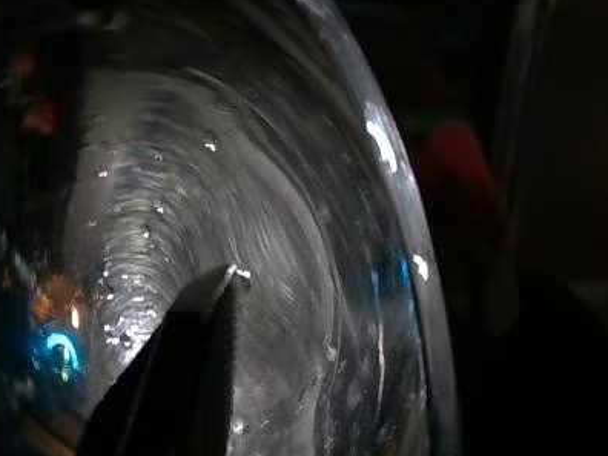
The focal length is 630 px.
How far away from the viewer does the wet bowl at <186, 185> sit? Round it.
0.15m

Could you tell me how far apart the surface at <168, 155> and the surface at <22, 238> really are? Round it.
0.05m

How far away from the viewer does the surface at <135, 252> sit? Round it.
0.16m

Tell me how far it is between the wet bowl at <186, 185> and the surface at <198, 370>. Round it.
0.08m

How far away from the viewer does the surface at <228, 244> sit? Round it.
0.14m

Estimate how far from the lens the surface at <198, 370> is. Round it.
0.08m

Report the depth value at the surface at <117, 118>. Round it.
0.15m

